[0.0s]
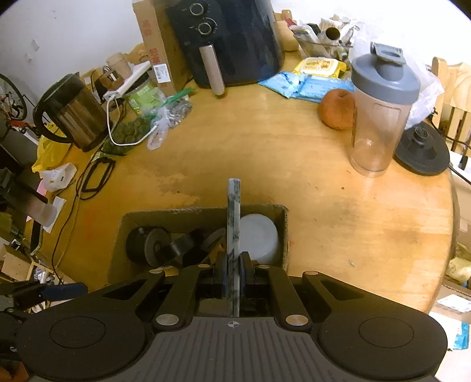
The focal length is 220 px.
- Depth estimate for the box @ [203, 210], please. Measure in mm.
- 271 millimetres
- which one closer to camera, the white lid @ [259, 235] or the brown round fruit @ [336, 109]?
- The white lid
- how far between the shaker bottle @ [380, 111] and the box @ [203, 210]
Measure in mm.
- 249 millimetres
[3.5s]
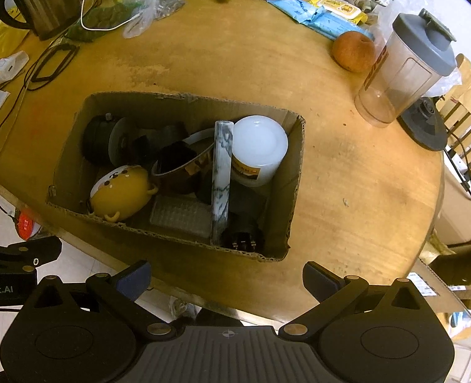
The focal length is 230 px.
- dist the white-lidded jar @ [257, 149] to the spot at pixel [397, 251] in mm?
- 234 millimetres
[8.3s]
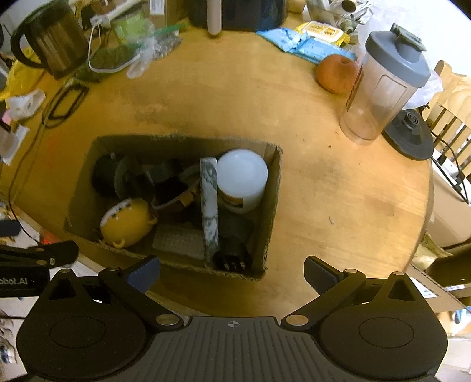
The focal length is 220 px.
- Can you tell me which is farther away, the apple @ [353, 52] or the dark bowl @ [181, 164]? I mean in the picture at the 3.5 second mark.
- The apple
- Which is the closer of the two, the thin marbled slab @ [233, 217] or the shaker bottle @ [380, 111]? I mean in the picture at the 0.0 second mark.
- The thin marbled slab
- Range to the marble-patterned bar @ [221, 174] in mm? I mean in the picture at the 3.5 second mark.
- 204 millimetres
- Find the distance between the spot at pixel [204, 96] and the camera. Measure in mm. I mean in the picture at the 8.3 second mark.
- 351 millimetres
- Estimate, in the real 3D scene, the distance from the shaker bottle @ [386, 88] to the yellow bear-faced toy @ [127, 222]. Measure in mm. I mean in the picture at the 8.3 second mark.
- 346 millimetres
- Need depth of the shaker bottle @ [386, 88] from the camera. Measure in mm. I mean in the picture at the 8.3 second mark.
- 194 millimetres
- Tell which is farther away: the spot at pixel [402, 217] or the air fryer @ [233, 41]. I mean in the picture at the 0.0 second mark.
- The air fryer @ [233, 41]
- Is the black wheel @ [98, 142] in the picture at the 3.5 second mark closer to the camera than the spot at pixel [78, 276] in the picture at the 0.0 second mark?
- Yes
